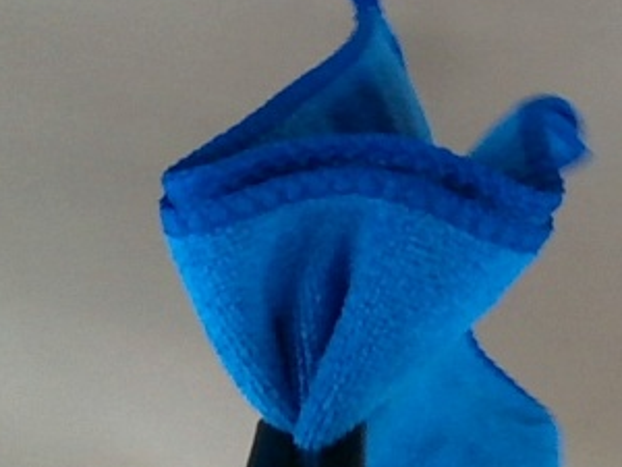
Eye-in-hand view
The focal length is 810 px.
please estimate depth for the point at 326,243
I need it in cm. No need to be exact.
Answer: 14 cm
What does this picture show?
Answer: A bright blue cloth with darker blue stitched edges is bunched up and held by a dark gripper above a plain surface.
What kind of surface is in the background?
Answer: A plain, greyish-beige surface
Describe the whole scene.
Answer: A blue, towel-like cloth is pinched at the bottom of the view by a dark gripper, and its folds fan out upward. Its edges have a thick, darker blue trim, and some corners stick out at the top and sides. The background is a plain greyish-beige surface with nothing else on it.
